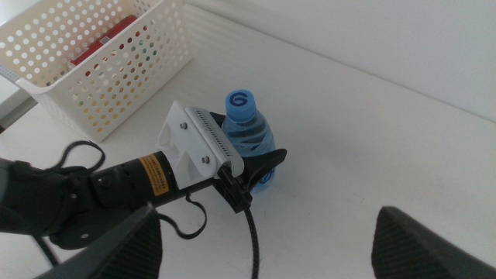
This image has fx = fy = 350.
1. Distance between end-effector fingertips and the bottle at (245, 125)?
255 millimeters
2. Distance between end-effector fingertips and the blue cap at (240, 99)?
248 millimeters
